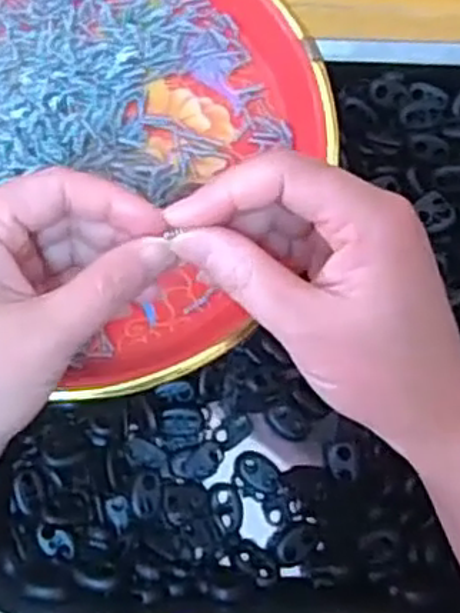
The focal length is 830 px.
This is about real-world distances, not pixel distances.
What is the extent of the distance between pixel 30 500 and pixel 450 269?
0.212 meters

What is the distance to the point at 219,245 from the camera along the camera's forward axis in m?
0.281

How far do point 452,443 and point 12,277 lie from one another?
15.5 centimetres

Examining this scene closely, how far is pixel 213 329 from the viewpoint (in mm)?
356

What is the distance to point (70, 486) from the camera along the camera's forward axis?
0.365 metres

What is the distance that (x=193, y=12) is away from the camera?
15.18 inches

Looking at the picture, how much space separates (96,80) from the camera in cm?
36.8

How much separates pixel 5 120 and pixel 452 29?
24.6 centimetres

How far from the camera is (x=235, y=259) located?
28.1 centimetres

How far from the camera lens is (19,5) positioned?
1.244 feet

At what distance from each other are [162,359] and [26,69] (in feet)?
0.483

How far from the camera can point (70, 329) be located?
26.8 cm

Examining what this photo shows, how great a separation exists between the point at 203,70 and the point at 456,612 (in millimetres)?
254

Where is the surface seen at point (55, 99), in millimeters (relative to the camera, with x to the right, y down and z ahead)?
(-79, -94, 362)

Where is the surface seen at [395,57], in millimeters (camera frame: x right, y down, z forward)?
(80, -122, 403)

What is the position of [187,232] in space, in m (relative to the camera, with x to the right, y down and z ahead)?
(-0.015, -0.026, 0.282)

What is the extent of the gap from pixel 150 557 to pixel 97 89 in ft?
0.676

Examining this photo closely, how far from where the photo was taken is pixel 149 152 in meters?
0.370
